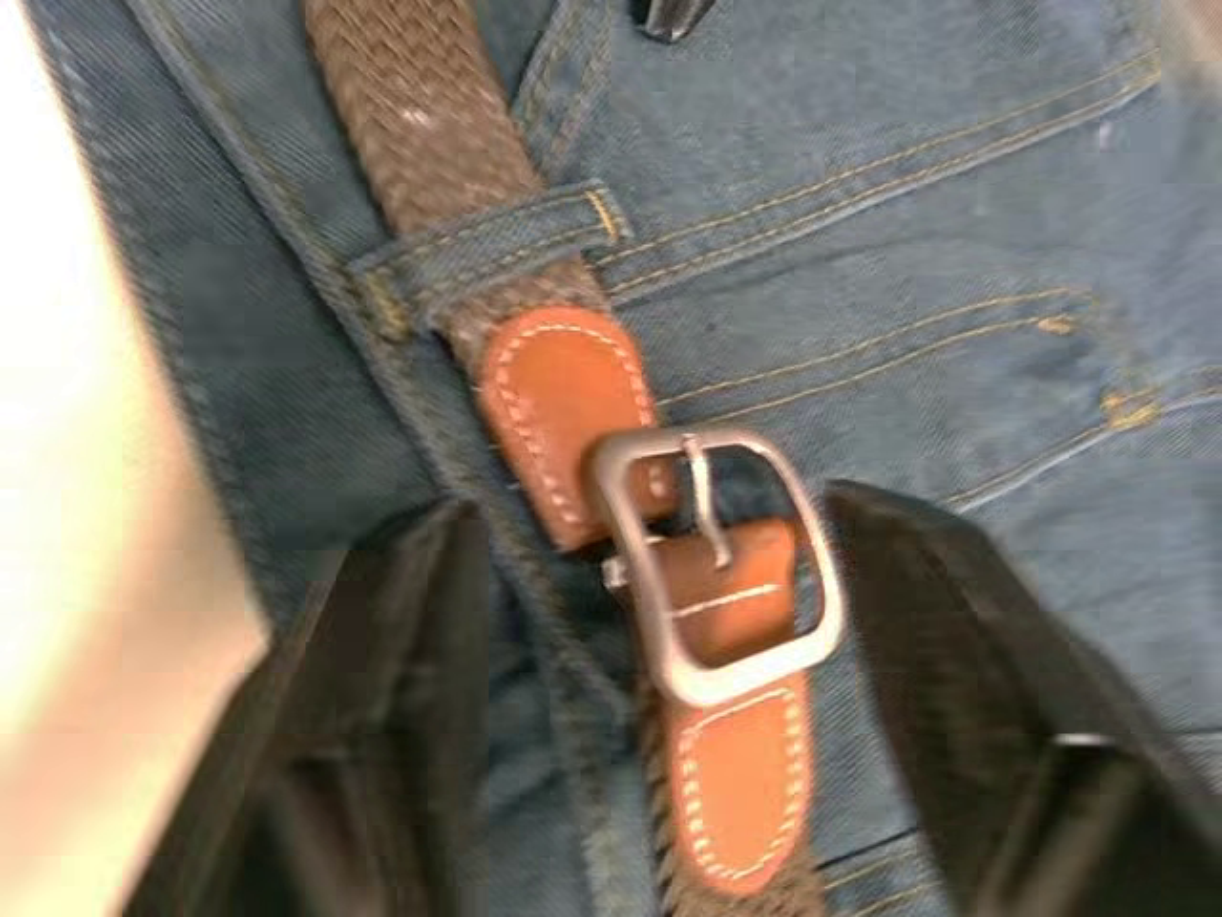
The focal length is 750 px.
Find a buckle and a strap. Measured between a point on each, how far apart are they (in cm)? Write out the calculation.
Buckle: pixel (690, 682), depth ~ 9.6 cm
Strap: pixel (554, 363), depth ~ 11.0 cm
Offset across the image ~ 4.6 cm
Depth offset = 11.0 - 9.6 = 1.4 cm
Straight-line distance = sqrt(offset across the image**2 + depth offset**2) = sqrt(4.6**2 + 1.4**2) = 4.8 cm
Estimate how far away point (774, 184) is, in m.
0.15
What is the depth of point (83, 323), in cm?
11.1
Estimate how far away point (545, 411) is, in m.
0.11
